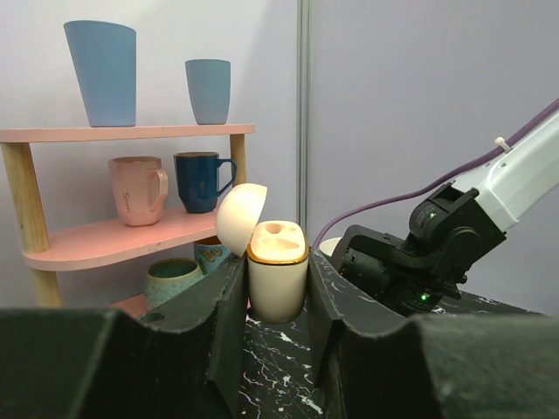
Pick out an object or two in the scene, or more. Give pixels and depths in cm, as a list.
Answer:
- case (278,283): 11.8 cm

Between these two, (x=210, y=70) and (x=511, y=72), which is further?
(x=511, y=72)

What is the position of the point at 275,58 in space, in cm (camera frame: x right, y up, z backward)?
(-1.4, 42.3, -92.7)

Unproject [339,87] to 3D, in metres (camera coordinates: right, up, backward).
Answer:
(0.162, 0.347, -0.941)

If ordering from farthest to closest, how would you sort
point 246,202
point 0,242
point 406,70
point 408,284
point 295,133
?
point 295,133 > point 406,70 > point 0,242 > point 408,284 > point 246,202

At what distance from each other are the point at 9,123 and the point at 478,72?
879 millimetres

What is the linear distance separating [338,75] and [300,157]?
261mm

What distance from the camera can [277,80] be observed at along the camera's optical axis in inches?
37.32

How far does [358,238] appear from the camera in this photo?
34.5cm

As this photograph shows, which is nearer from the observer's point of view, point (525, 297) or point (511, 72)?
point (511, 72)

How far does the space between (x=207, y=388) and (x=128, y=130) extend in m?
0.460

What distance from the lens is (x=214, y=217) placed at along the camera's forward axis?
0.635 m

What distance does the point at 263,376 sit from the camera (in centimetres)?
50.4

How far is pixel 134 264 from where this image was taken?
72.9 centimetres

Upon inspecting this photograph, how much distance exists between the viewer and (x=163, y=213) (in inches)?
25.99

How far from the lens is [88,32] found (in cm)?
41.9

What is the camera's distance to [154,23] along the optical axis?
68.0cm

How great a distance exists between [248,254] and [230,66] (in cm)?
54.7
